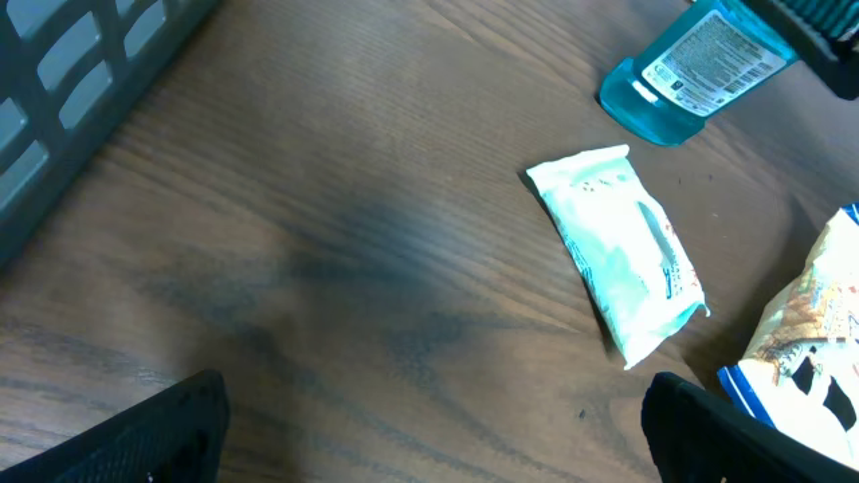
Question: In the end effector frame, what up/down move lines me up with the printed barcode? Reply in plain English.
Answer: Around 51 millimetres up, I think.

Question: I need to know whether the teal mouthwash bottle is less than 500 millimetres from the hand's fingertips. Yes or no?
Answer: yes

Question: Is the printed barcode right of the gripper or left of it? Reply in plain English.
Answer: Right, as far as I can tell.

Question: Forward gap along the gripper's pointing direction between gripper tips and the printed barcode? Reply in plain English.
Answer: It's 203 millimetres.

